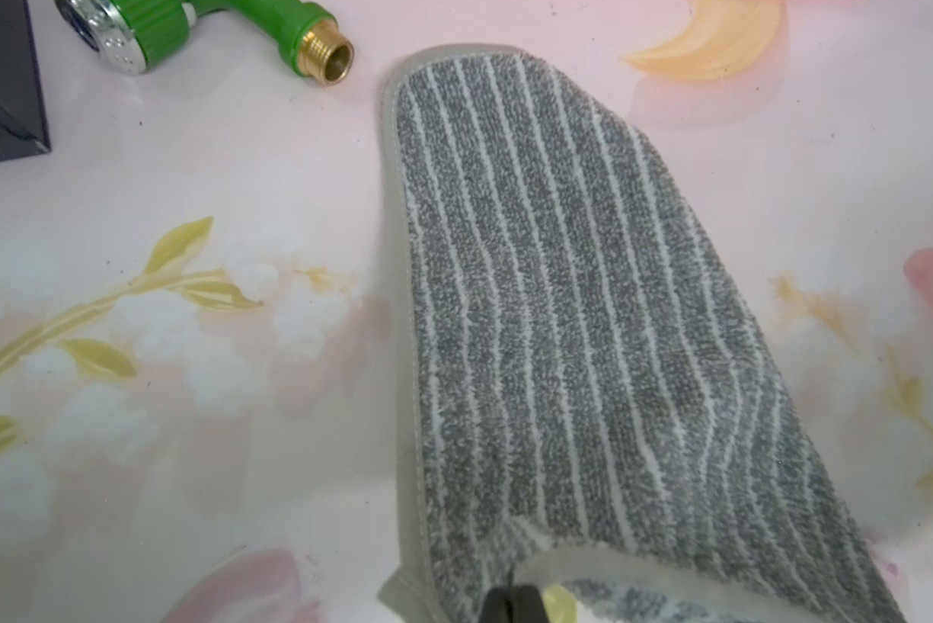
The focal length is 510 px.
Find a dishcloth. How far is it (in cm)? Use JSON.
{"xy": [641, 434], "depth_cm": 20.4}
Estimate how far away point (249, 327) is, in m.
0.197
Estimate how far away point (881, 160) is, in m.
0.279
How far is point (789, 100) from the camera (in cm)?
27.7
